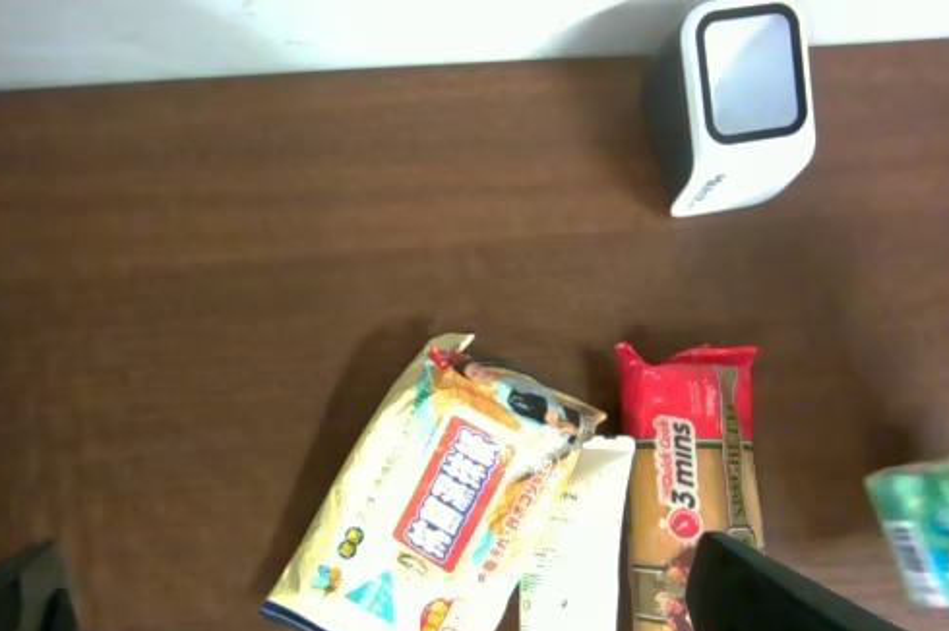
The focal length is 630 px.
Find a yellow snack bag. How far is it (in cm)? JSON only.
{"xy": [401, 577], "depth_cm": 37.0}
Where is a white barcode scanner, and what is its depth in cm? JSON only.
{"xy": [727, 86], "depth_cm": 41.0}
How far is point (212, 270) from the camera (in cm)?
44.1
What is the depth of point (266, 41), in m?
0.451
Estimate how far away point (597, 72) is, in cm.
49.5
